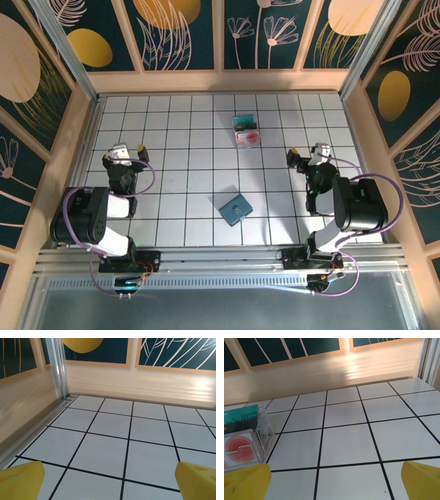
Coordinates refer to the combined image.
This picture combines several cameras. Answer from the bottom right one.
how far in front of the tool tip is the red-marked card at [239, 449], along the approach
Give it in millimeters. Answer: Looks like 111 millimeters.
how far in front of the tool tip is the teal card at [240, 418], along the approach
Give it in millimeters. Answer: Looks like 183 millimeters.
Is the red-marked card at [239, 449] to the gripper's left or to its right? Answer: Pretty sure it's left.
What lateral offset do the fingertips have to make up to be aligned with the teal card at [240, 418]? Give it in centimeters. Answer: 19.5 centimeters left, roughly.
